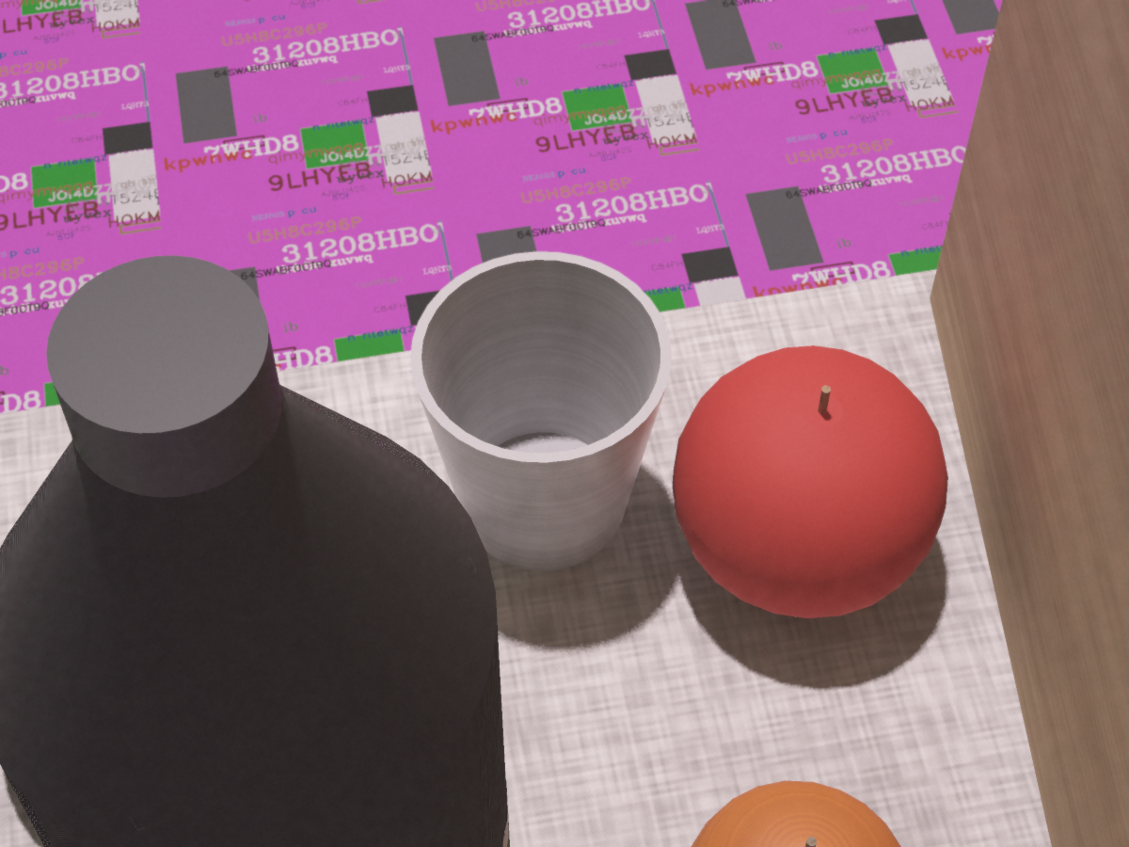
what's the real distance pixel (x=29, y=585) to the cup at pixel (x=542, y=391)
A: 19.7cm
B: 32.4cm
B
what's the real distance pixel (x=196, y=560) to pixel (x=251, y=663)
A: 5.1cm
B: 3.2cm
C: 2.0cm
C
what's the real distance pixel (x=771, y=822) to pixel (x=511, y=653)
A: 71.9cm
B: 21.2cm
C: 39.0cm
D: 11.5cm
D
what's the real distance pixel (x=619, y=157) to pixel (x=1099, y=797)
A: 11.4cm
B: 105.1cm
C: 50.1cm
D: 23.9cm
B
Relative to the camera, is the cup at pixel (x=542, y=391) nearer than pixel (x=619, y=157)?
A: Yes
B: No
A
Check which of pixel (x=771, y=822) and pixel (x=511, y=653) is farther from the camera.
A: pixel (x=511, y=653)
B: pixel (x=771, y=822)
A
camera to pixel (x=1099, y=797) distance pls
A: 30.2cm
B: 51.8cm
B
